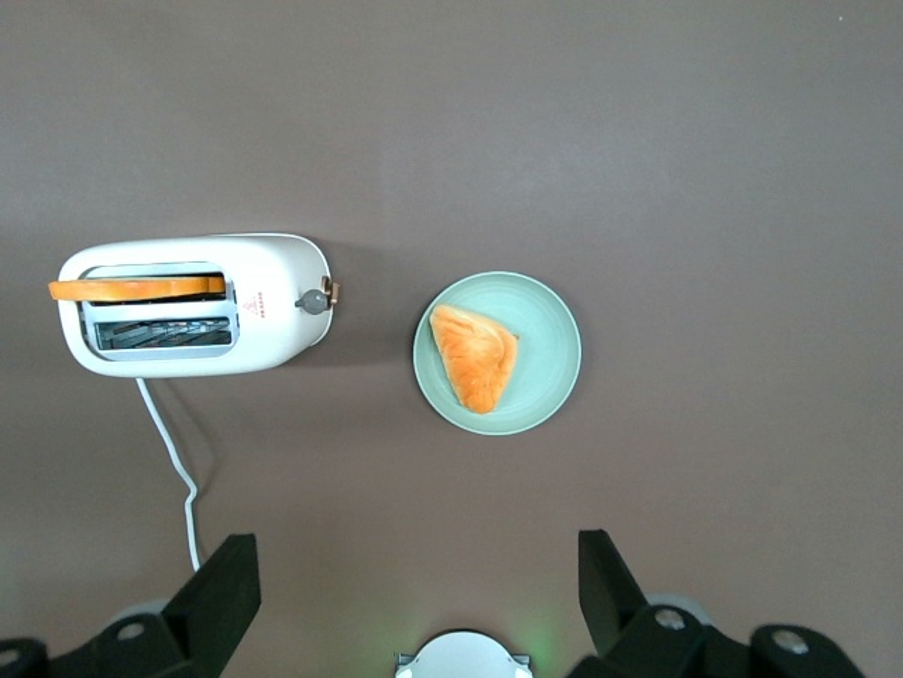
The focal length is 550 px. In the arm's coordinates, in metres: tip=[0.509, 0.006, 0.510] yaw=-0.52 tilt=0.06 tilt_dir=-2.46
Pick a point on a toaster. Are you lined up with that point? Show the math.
Toaster: pixel (205, 304)
Going straight down, the gripper lands at: (460, 309)
Offset right in the picture ≈ -0.234 m
Offset up in the picture ≈ 0.026 m
Picture right, in the arm's axes = (cos(yaw), sin(yaw)) = (cos(-0.52), sin(-0.52)) = (0.868, -0.497)
Picture up, in the arm's axes = (-sin(yaw), cos(yaw)) = (0.497, 0.868)
Move = offset right · picture right + offset up · picture up = -0.234 · (0.868, -0.497) + 0.026 · (0.497, 0.868) = (-0.190, 0.139) m
New position = tip + move = (0.509, 0.006) + (-0.190, 0.139) = (0.319, 0.145) m
Distance to move = √((-0.190)² + 0.139²) = 0.235 m
Lined up (within 0.02 m)? 0.235 ≥ 0.02, so no
